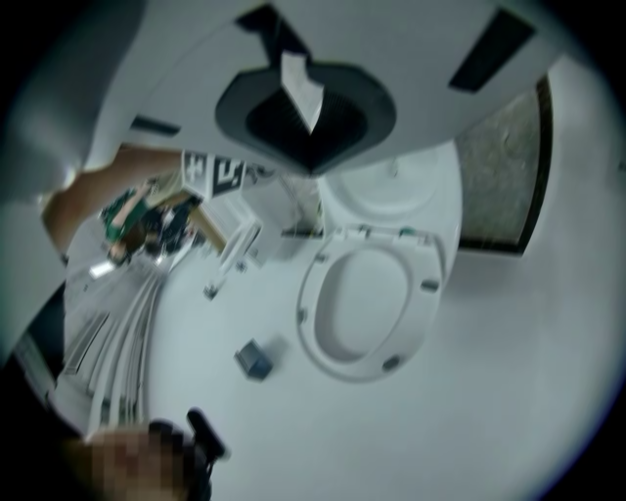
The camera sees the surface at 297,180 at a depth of 1.060 metres.
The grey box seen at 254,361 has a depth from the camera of 0.574 metres.
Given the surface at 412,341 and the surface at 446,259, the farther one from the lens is the surface at 446,259.
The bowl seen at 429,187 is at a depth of 0.324 metres.
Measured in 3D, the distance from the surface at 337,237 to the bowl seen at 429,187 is 0.319 metres.
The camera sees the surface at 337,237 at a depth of 0.501 metres.
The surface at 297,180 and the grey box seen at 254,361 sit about 1.175 metres from each other.
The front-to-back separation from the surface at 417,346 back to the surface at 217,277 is 1.358 metres.
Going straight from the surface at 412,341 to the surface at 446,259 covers 0.207 metres.
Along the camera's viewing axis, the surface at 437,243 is 0.319 metres out.
